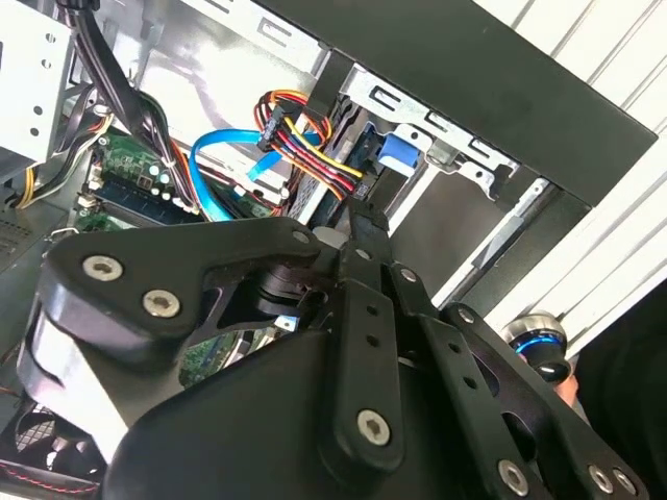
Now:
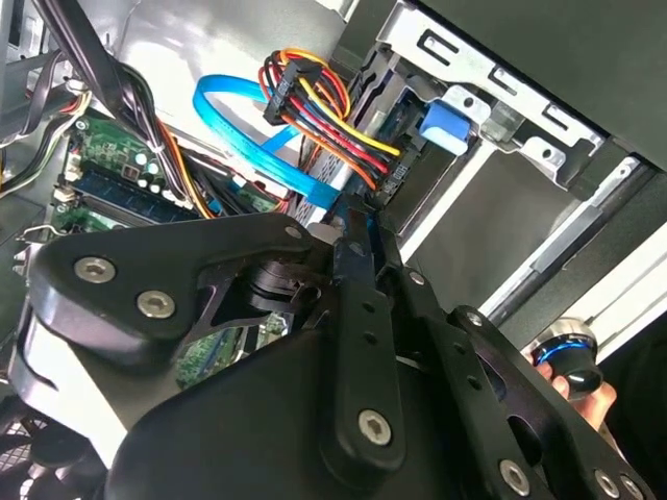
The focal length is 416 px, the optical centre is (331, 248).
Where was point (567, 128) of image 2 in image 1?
[489, 156]
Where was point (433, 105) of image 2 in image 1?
[388, 137]
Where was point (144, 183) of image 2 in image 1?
[156, 192]
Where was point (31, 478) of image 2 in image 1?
[55, 451]
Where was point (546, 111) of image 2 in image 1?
[471, 144]
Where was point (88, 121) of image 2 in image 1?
[109, 137]
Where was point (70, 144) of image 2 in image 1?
[93, 157]
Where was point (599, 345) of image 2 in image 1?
[570, 340]
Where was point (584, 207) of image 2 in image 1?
[509, 217]
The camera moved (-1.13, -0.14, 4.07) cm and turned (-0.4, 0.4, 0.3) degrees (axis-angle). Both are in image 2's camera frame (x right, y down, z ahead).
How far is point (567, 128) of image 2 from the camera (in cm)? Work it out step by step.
Match in image 1: (489, 156)
Lens distortion: small
With the camera's turn undone = (489, 156) rotated by (0.4, -0.4, -0.3) degrees = (485, 152)
Disparity in x = 485 - 567 = -82 px
Pixels from centre = 485 - 331 = 154 px
Depth = (focal length * move right - pixels from centre * move ahead) / disparity = (416 * (-1.13) - 154 * 4.07) / (-82) = (-470.08 - 626.78) / (-82) = -1096.86 / (-82) = 13.4 cm
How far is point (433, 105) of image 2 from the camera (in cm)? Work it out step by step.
Match in image 1: (388, 137)
Lens distortion: small
With the camera's turn undone = (388, 137) rotated by (0.4, -0.4, -0.3) degrees = (385, 134)
Disparity in x = 385 - 433 = -48 px
Pixels from centre = 385 - 331 = 54 px
Depth = (focal length * move right - pixels from centre * move ahead) / disparity = (416 * (-1.13) - 54 * 4.07) / (-48) = (-470.08 - 219.78) / (-48) = -689.86 / (-48) = 14.4 cm
